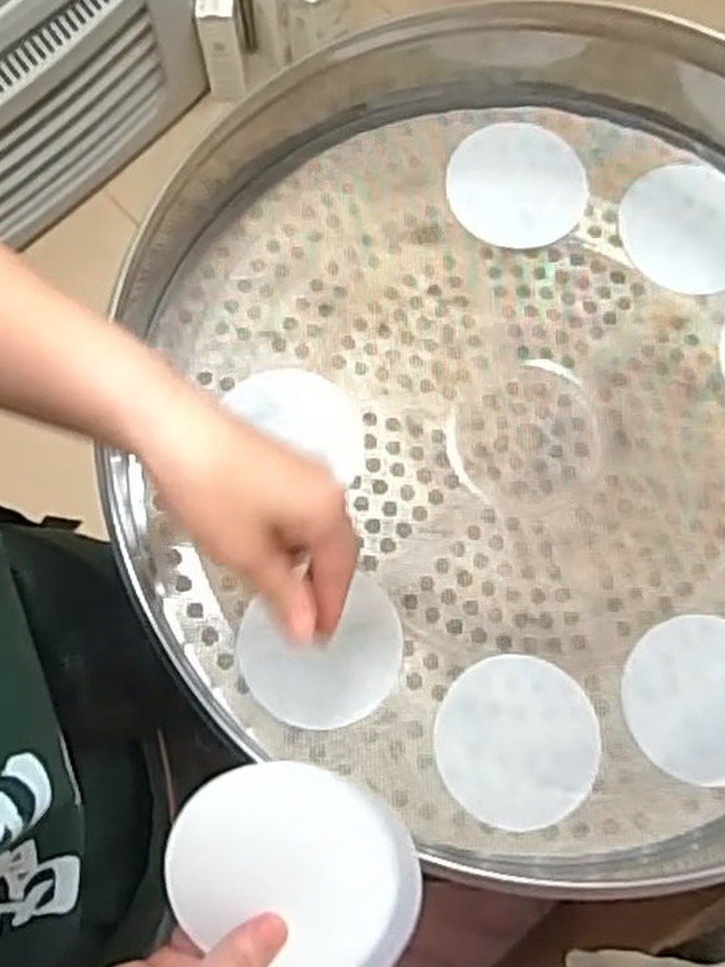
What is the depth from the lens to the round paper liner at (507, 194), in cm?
63.9
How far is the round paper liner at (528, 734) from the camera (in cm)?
53.7
